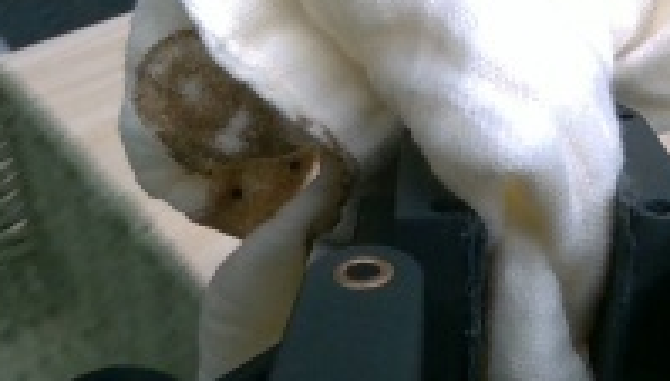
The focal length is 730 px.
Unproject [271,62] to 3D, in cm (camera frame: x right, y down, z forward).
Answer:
(-0.8, -1.6, 9.4)

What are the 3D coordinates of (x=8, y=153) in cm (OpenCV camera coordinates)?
(-13.6, -1.7, 33.5)

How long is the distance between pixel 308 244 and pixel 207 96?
0.026 meters

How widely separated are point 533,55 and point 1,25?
5.485 feet

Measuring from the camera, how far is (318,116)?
9.4 centimetres

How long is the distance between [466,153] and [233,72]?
33 millimetres

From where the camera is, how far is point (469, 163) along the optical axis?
0.079 meters

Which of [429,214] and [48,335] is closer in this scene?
[429,214]

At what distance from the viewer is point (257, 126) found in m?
0.111

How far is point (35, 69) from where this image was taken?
48.8 centimetres

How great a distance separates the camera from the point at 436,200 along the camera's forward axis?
8.2 cm

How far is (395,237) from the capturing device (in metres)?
0.080

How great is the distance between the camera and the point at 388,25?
83 millimetres

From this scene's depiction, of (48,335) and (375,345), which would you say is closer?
(375,345)

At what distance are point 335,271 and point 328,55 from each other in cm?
3.2

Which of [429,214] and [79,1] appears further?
[79,1]

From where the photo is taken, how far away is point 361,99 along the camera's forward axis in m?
0.094

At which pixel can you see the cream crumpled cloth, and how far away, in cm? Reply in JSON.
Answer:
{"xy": [449, 25], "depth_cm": 8.0}
